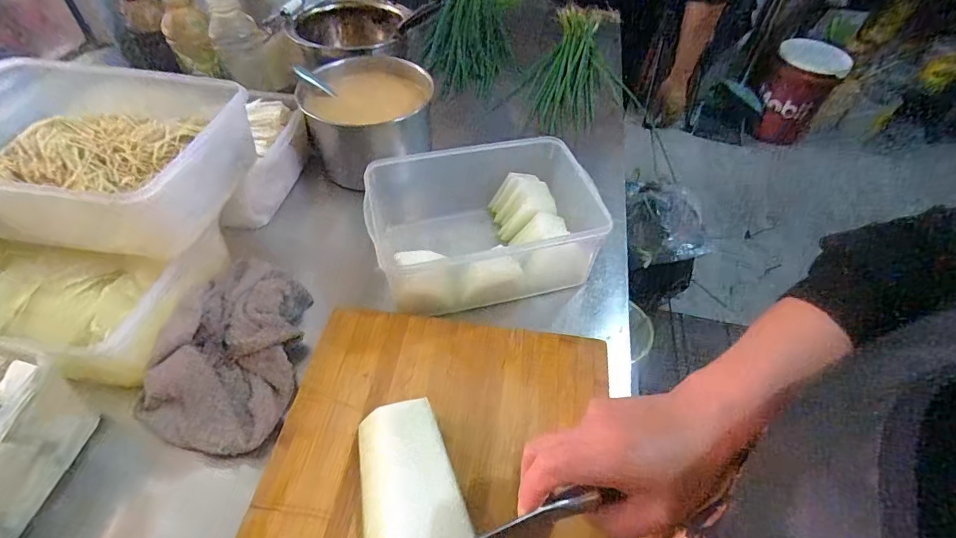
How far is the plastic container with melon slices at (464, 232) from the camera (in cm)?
59.7
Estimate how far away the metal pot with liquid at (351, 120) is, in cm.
73.6
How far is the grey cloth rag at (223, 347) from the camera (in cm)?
50.1
